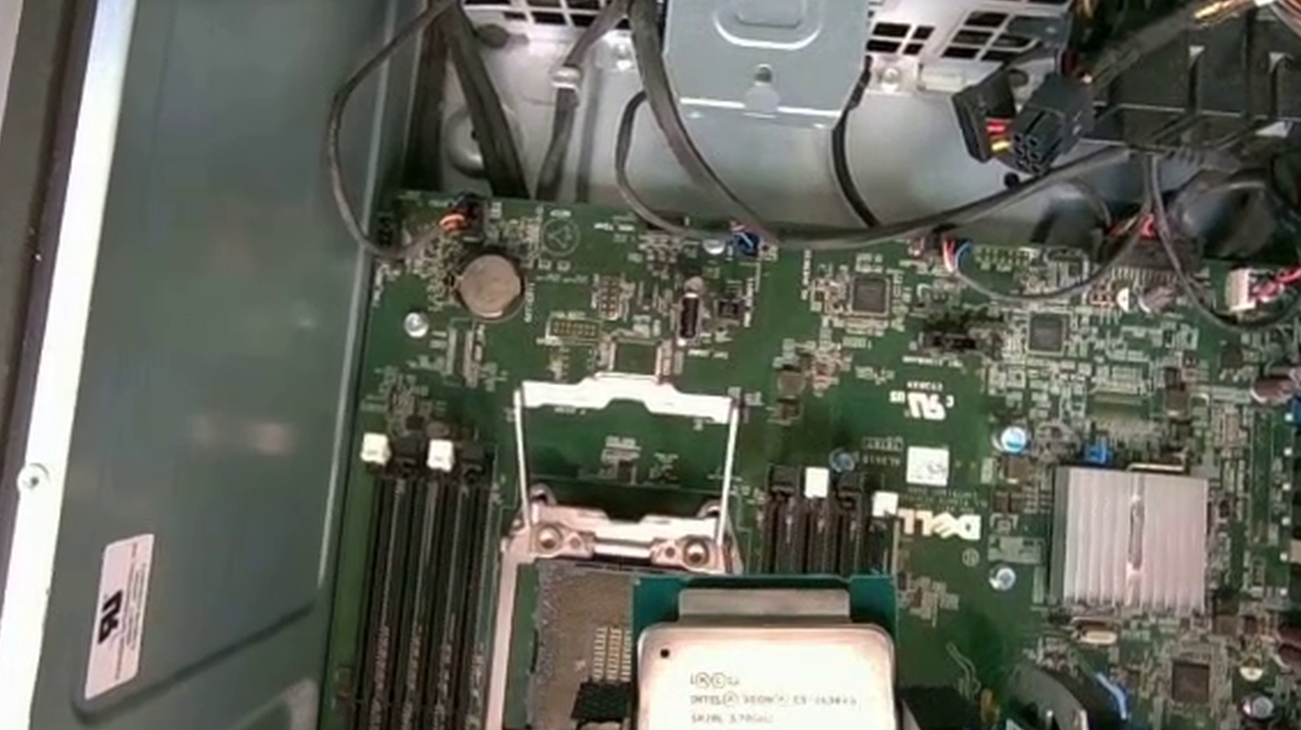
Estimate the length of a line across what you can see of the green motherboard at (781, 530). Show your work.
Actual span: about 30.1 cm
Endpoints: (347, 499), (1287, 568)
Span in the image = sqrt((1287 - 347)^2 + (568 - 499)^2) = 943 px
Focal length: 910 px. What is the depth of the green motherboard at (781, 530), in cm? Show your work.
Distance = focal length * actual span / span in the image = 910 * 30.1 / 943 = 29.0 cm
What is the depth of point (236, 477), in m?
0.226
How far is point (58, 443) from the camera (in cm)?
14.7
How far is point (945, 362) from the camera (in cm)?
29.6
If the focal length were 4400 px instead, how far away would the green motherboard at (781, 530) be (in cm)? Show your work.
Distance = focal length * actual span / span in the image = 4400 * 30.1 / 943 = 140.4 cm
